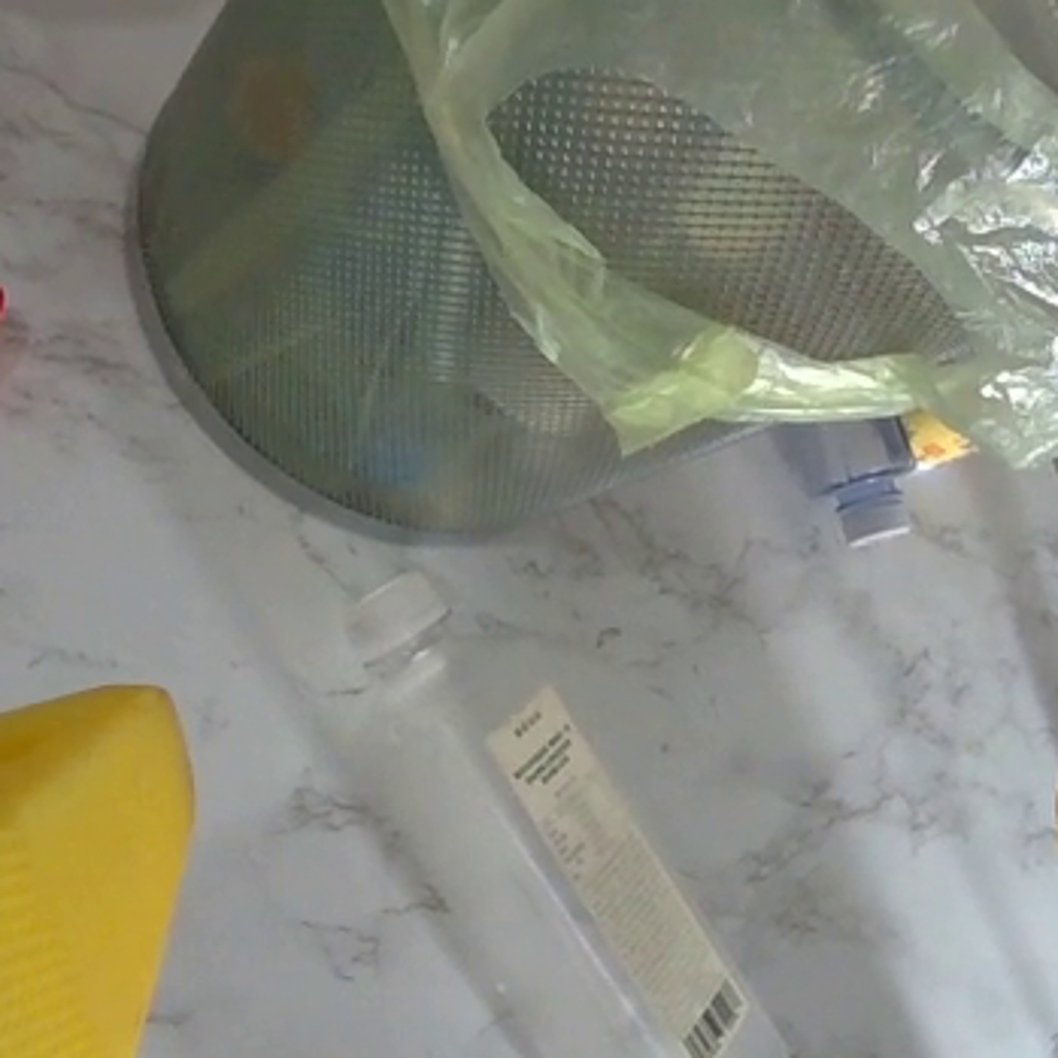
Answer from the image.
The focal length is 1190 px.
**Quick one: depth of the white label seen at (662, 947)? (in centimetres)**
36.8

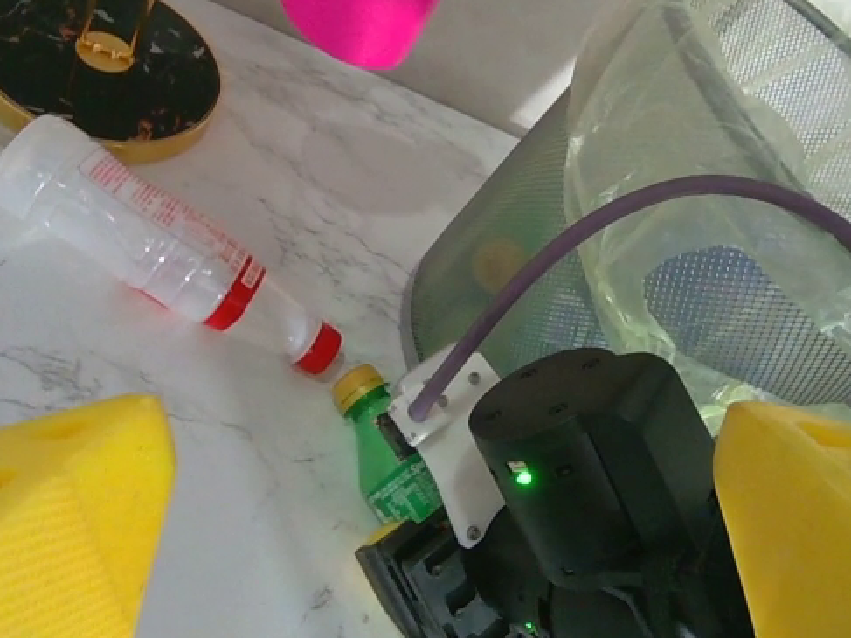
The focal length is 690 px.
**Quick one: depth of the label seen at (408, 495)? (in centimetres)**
36.8

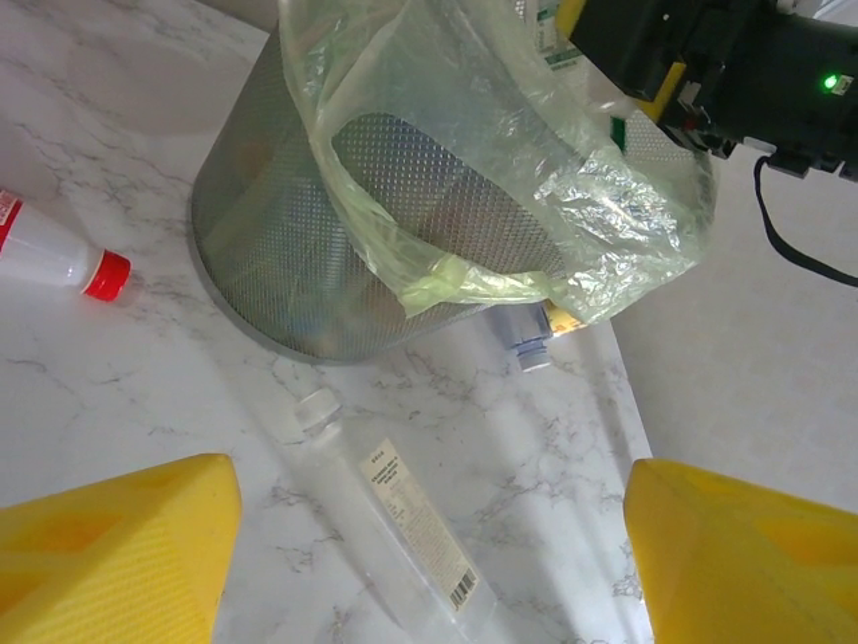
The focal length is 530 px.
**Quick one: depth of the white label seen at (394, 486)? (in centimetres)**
35.9

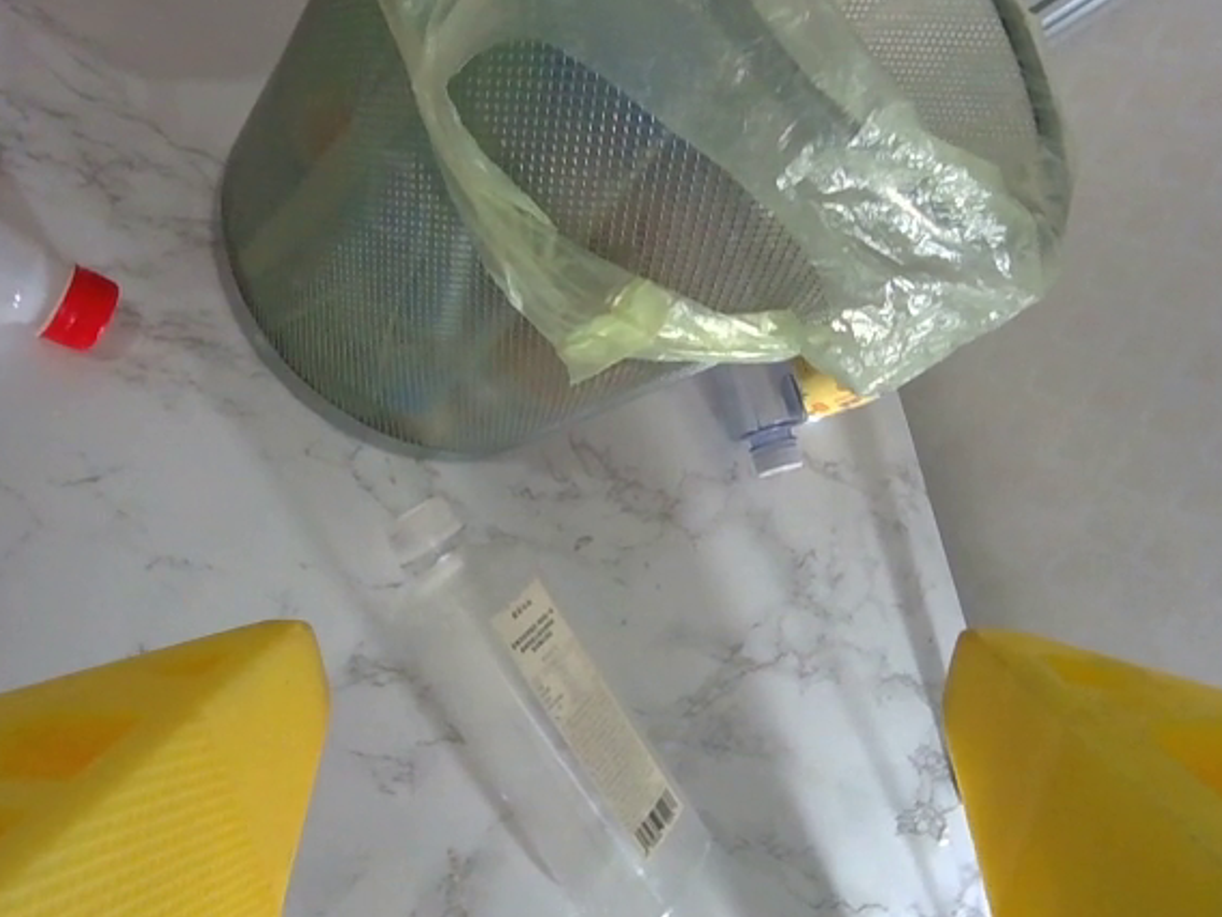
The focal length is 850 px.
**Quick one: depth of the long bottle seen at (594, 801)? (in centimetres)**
35.0

